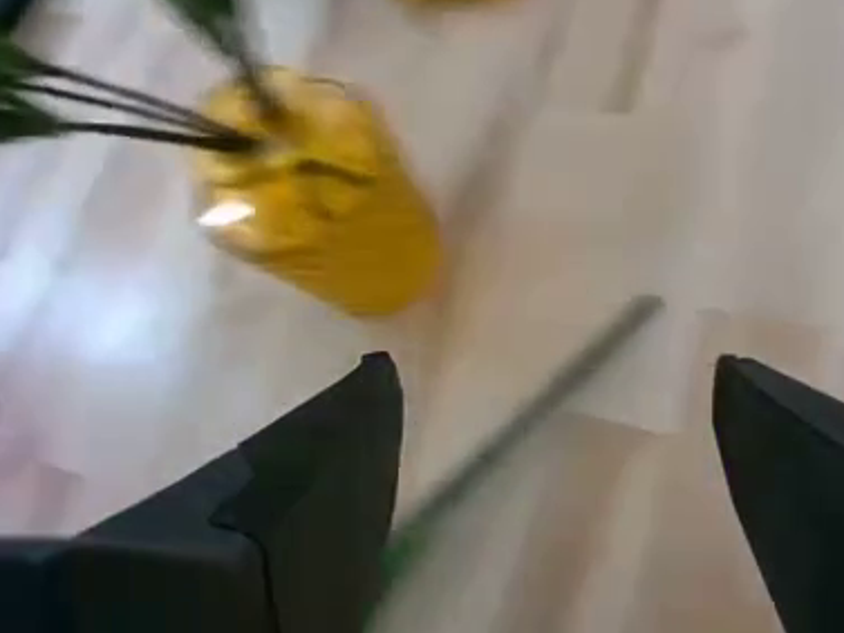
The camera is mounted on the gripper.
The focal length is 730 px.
the yellow vase located at (312,204) lateral position vs fingertips = left 7.1 cm
the yellow vase located at (312,204) forward offset from the jaw tips along the gripper's pointing direction = 13.5 cm
